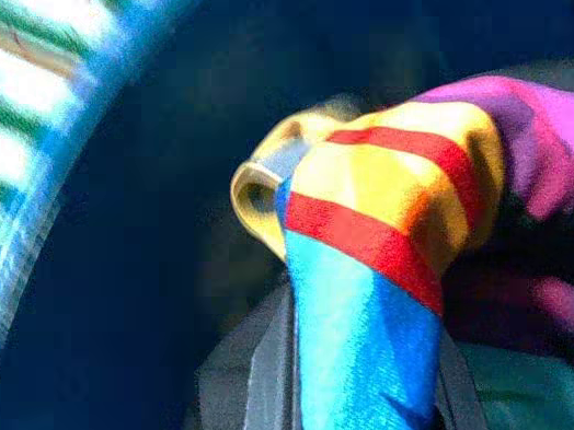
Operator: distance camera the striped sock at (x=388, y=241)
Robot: 0.062m or so.
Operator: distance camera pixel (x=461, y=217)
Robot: 0.070m or so.
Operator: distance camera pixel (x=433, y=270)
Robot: 0.067m or so.
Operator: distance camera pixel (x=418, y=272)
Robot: 0.063m or so.
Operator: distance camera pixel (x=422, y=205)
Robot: 0.064m or so.
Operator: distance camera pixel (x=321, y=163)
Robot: 0.073m or so.
